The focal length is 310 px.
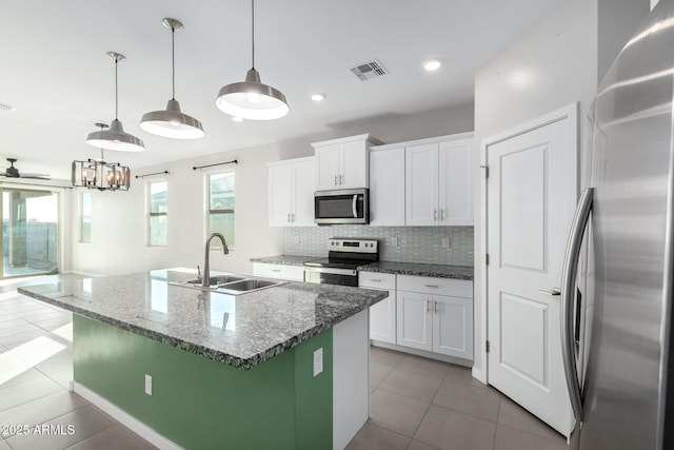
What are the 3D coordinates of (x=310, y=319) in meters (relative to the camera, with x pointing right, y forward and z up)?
(-0.13, 1.46, -0.44)

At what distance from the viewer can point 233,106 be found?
178cm

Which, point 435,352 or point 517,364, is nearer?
point 517,364

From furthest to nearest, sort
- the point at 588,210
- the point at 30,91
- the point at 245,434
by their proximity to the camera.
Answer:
the point at 30,91 → the point at 245,434 → the point at 588,210

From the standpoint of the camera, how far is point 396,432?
6.59 ft

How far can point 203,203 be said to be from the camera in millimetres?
5785

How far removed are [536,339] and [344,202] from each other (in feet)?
7.48

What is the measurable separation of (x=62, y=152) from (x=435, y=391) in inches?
269

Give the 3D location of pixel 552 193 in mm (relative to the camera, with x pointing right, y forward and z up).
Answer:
(1380, 2004, 202)

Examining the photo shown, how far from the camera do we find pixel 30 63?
2490 millimetres

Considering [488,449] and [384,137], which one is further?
[384,137]

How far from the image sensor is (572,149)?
6.09 ft

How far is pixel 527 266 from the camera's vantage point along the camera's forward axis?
2.19m

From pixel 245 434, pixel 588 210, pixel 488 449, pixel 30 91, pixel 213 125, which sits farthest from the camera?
pixel 213 125

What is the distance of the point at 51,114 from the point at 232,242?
290 centimetres

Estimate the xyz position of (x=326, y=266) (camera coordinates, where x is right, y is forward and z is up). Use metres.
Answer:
(-0.12, 3.62, -0.48)

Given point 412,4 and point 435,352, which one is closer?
point 412,4

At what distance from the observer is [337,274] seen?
354cm

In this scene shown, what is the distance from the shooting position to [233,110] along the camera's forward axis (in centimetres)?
180

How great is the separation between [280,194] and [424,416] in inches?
126

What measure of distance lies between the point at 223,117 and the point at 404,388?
11.5ft

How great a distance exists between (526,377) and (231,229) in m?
4.77

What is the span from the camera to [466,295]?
9.40 ft
